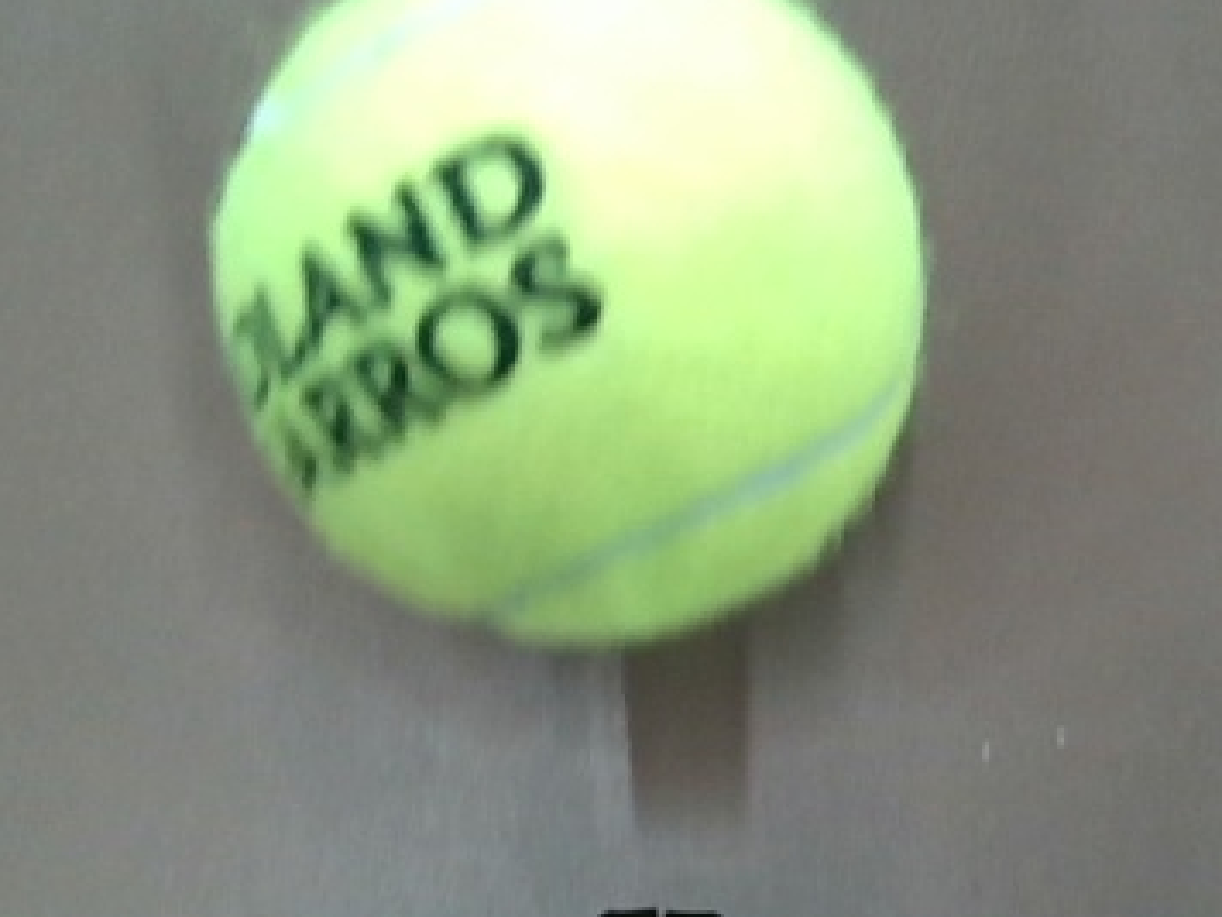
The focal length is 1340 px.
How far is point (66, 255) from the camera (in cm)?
15.7
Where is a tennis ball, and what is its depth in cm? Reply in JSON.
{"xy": [564, 242], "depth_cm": 9.9}
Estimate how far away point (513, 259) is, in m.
0.10
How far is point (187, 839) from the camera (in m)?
0.17
